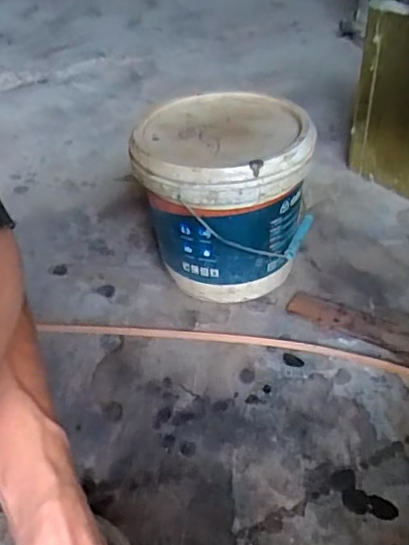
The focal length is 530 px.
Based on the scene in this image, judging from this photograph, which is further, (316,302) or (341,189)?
(341,189)

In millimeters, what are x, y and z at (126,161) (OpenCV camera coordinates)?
(-136, -192, 914)

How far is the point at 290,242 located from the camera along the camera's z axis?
636mm

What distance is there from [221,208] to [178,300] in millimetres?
170

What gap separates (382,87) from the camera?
2.467ft

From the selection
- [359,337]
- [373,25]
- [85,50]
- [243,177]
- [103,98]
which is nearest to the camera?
[243,177]

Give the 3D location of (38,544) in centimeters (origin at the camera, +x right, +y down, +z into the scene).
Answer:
(-8.9, 14.6, 29.1)

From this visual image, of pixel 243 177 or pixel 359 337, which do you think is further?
pixel 359 337

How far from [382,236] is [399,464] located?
33.4 centimetres

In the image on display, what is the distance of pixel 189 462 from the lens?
1.682 feet

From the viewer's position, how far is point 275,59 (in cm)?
117.9

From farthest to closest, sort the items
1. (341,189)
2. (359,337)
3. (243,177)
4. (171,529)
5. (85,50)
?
1. (85,50)
2. (341,189)
3. (359,337)
4. (243,177)
5. (171,529)

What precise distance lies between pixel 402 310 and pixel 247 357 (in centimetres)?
19.7

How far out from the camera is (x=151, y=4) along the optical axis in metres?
1.804

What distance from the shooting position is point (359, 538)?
1.481 ft

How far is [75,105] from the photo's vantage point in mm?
1144

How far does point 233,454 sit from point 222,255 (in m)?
0.213

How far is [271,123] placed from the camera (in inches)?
24.01

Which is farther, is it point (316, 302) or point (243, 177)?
point (316, 302)

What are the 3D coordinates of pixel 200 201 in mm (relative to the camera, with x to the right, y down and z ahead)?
(-4, -74, 548)

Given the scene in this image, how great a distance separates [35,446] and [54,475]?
0.069 feet

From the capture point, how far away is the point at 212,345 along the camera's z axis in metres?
0.613

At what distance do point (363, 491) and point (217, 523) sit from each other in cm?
13.2
